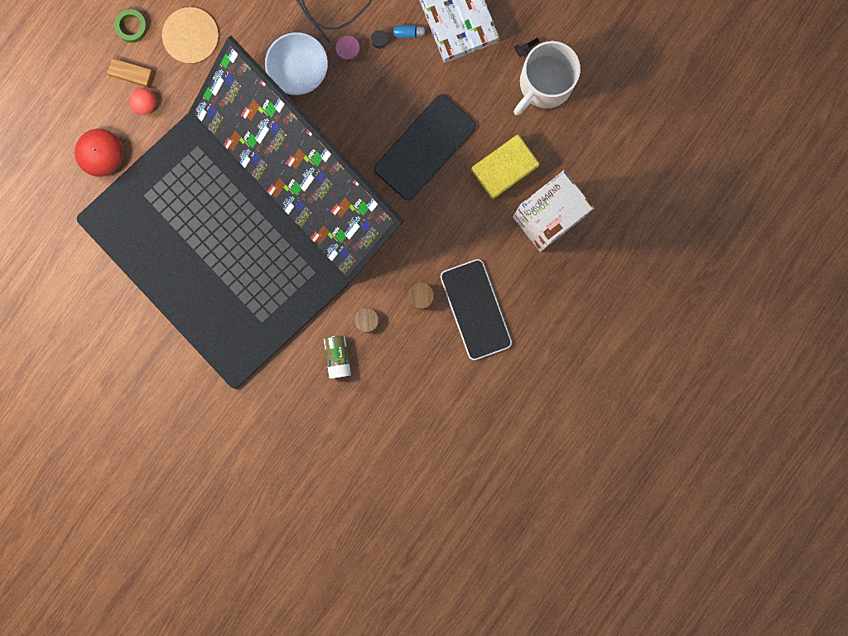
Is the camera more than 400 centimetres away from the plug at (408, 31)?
no
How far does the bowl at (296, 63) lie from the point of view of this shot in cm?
249 centimetres
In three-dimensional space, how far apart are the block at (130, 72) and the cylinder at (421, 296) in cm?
55 centimetres
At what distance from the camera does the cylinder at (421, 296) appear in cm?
245 centimetres
